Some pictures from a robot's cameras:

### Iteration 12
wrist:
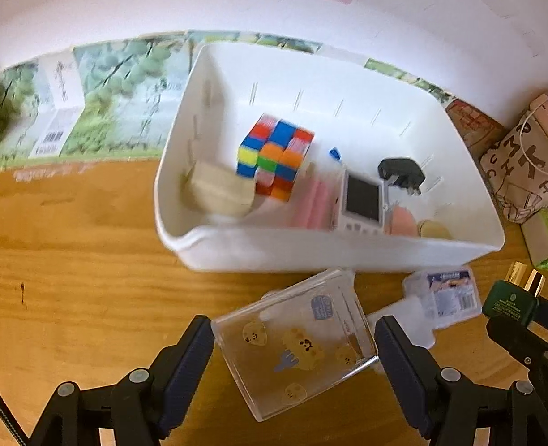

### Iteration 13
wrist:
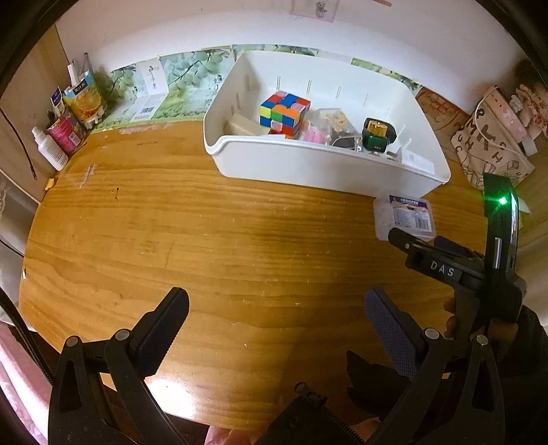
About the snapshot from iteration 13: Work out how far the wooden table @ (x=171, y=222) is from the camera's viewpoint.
It's about 24.4 centimetres away.

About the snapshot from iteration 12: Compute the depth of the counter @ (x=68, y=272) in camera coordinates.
19.5 centimetres or so.

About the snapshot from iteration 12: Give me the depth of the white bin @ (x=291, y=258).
It's 19.9 centimetres away.

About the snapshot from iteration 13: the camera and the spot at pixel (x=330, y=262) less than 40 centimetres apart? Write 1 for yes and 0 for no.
1

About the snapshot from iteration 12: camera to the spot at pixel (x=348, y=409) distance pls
That's 18.5 centimetres.

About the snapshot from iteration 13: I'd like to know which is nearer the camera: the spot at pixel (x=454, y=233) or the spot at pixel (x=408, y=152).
The spot at pixel (x=408, y=152) is closest.

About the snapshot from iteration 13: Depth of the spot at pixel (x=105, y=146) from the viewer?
The spot at pixel (x=105, y=146) sits about 29.2 centimetres away.

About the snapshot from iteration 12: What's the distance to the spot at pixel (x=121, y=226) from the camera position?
About 22.7 centimetres.

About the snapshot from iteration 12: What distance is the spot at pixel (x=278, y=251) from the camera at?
I'd estimate 18.4 centimetres.

